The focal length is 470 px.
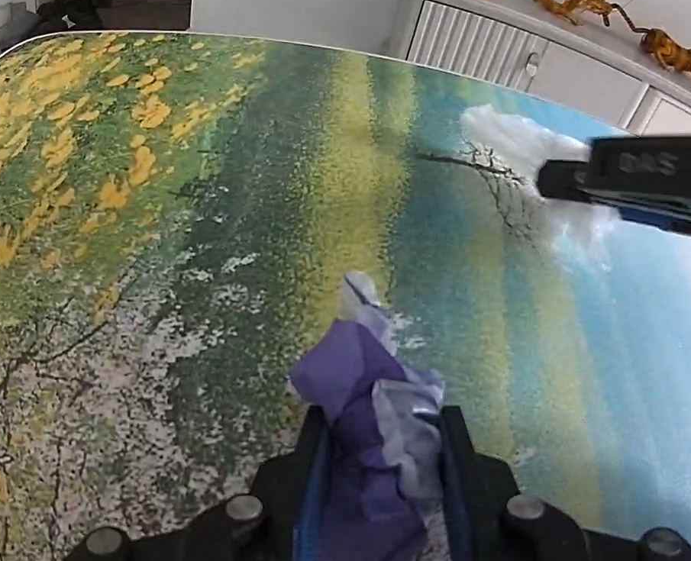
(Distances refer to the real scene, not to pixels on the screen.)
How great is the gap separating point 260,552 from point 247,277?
0.11 metres

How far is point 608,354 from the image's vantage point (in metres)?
0.17

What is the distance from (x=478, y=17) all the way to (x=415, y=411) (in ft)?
3.25

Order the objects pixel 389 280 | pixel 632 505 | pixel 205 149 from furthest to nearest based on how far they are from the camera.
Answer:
pixel 205 149, pixel 389 280, pixel 632 505

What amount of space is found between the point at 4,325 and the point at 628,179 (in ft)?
0.68

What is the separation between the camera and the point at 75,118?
21.7cm

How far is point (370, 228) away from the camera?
191 mm

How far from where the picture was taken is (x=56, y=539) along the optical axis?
94mm

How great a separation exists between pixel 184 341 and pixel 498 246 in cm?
13.5

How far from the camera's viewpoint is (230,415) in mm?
130

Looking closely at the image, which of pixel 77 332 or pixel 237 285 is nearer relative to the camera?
pixel 77 332

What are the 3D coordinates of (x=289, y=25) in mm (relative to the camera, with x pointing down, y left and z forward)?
(-734, 173, 1206)

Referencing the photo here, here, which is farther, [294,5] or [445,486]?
[294,5]

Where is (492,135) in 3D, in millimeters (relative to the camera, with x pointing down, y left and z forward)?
(-79, -78, 236)

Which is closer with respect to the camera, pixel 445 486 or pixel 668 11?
pixel 445 486

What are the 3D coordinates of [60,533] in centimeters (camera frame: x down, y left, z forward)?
(6.6, 7.9, 9.6)

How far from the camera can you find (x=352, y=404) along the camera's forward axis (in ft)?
0.35

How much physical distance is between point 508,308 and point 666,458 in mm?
88

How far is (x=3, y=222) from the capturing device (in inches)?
6.40

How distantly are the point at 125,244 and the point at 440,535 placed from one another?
14.7cm

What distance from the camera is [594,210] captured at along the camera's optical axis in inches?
7.74

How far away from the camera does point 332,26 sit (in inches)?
47.03

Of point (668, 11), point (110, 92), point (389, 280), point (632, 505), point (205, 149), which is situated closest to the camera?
point (632, 505)
